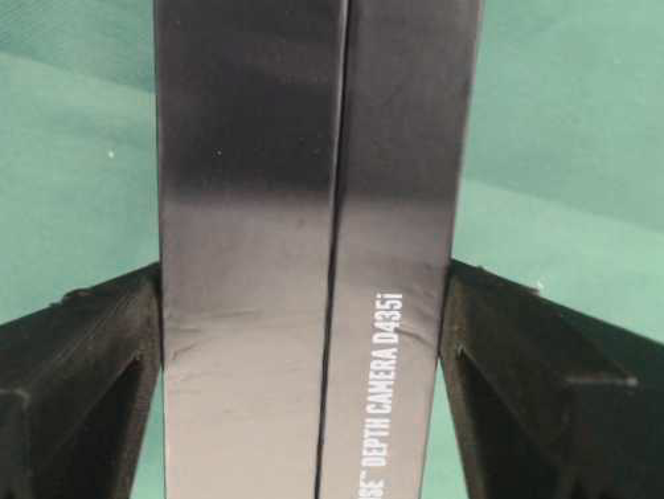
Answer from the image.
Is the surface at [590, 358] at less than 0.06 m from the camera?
No.
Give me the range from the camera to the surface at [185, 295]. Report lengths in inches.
From the lens, the surface at [185, 295] is about 6.0 in away.
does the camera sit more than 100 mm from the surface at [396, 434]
Yes.
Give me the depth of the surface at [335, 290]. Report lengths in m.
The estimated depth of the surface at [335, 290] from the camera is 0.153 m.
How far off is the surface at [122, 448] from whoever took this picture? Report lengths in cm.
Looking through the camera, the surface at [122, 448] is about 13.5 cm away.
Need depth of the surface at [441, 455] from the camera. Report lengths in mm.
From the lens, the surface at [441, 455] is about 315 mm away.
